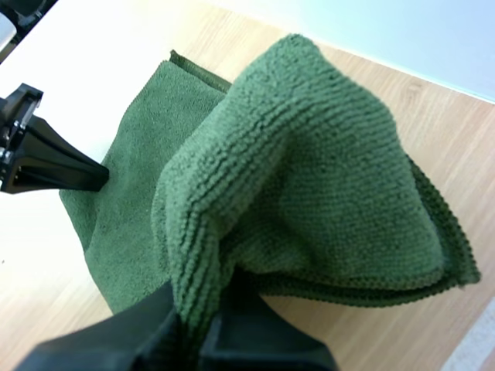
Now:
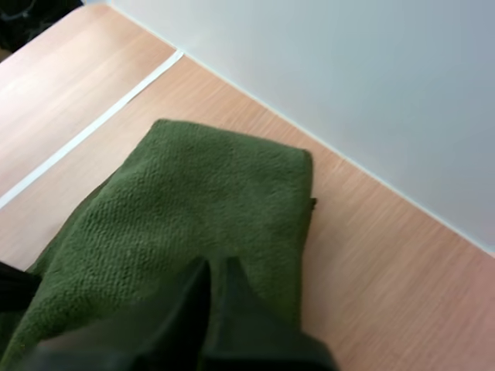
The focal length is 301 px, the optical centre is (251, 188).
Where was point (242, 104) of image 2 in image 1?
[215, 12]
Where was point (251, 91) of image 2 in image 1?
[220, 0]
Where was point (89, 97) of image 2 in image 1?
[102, 35]
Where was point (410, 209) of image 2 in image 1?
[333, 50]
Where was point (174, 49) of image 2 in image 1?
out of view
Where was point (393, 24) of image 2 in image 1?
out of view
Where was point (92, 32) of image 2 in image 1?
out of view
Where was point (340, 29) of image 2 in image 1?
out of view
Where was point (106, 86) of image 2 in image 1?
[114, 25]
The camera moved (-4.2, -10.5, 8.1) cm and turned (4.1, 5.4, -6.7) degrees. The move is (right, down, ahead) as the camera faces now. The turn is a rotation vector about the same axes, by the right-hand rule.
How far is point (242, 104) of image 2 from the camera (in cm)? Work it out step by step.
Same point in image 1: (215, 12)
Lens distortion: small
Corrected for the turn = (215, 12) rotated by (-4.1, -5.4, 6.7) degrees = (207, 33)
Parallax in y = 33 - 104 = -71 px
Pixels from centre = 33 - 188 = -155 px
Depth = (focal length × move down - pixels from centre × move ahead) / parallax = (301 × (-10.5) - (-155) × 8.1) / (-71) = (-3160.5 - (-1255.5)) / (-71) = -1905 / (-71) = 26.8 cm
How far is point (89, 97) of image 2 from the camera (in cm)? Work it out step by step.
Same point in image 1: (102, 35)
Lens distortion: small
Corrected for the turn = (102, 35) rotated by (-4.1, -5.4, 6.7) degrees = (89, 37)
Parallax in y = 37 - 97 = -60 px
Pixels from centre = 37 - 188 = -151 px
Depth = (focal length × move down - pixels from centre × move ahead) / parallax = (301 × (-10.5) - (-151) × 8.1) / (-60) = (-3160.5 - (-1223.1)) / (-60) = -1937.4 / (-60) = 32.3 cm
